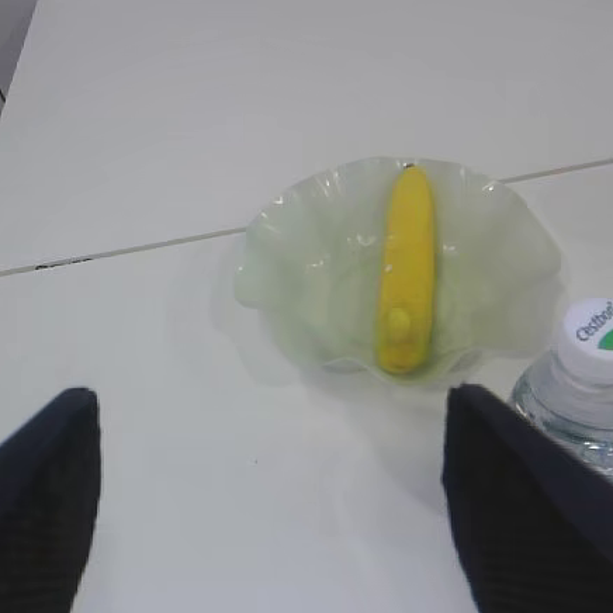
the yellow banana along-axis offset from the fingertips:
35.6cm
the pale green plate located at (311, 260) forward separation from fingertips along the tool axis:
40.6cm
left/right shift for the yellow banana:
right 10.1cm
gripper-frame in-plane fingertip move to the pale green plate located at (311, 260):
right 3.7cm, down 12.4cm
